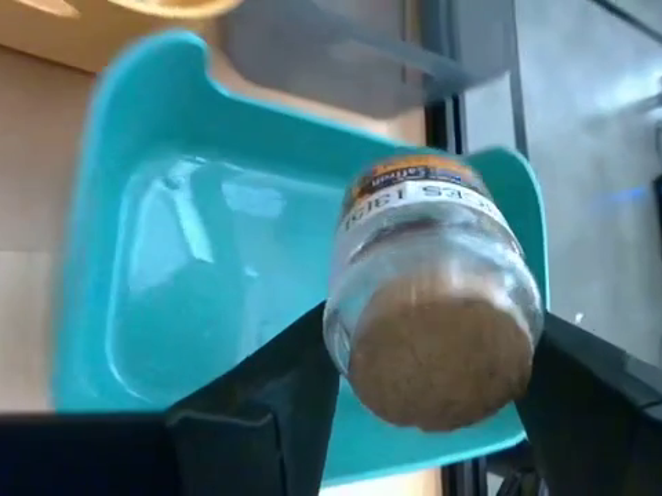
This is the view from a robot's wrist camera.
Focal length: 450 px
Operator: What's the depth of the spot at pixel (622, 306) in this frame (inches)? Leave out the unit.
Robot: 74.3
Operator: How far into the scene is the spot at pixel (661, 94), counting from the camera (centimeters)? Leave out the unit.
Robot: 239.7
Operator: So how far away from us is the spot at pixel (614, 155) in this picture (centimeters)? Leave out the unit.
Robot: 203.2
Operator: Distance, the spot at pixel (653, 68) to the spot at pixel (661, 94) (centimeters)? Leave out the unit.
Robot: 15.6
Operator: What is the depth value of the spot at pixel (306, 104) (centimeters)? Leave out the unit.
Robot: 26.4
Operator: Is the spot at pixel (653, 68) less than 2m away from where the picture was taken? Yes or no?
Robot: no
